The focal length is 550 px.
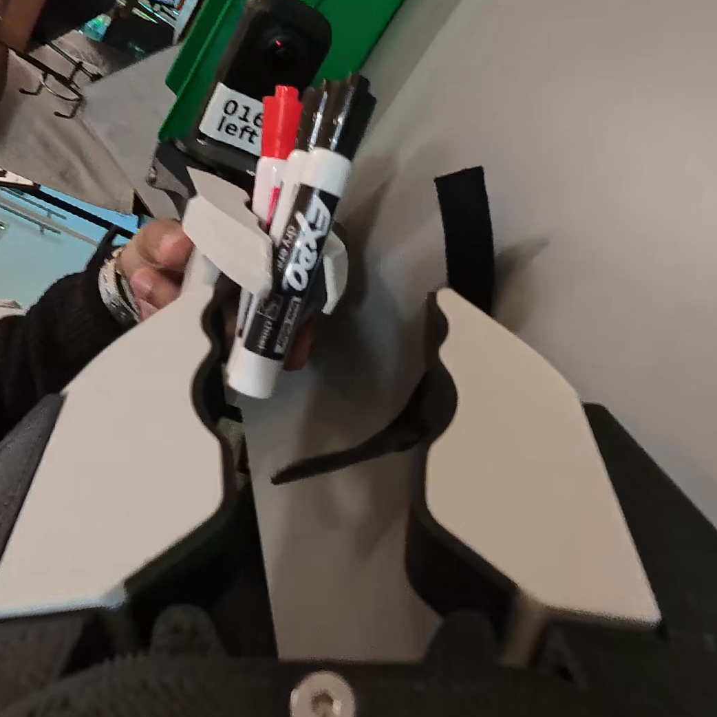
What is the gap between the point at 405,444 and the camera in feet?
0.646

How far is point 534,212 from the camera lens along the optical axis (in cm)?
20.4

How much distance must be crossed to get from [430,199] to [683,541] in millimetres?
212

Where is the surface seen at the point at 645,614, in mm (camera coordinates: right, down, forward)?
(32, 28, 67)

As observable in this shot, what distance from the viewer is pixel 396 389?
230 mm

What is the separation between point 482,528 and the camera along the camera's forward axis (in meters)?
0.075

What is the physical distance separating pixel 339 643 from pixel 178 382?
14.6 centimetres

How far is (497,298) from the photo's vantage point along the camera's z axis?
0.203 meters

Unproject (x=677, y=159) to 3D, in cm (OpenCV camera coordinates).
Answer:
(9.3, -5.9, 16.5)

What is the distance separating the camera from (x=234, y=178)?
261mm

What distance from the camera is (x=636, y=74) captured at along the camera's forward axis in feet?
0.621

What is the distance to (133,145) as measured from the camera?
0.753m

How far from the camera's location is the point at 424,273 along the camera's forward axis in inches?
9.65

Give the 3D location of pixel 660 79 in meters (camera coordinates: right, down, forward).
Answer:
(0.098, -0.091, 0.180)
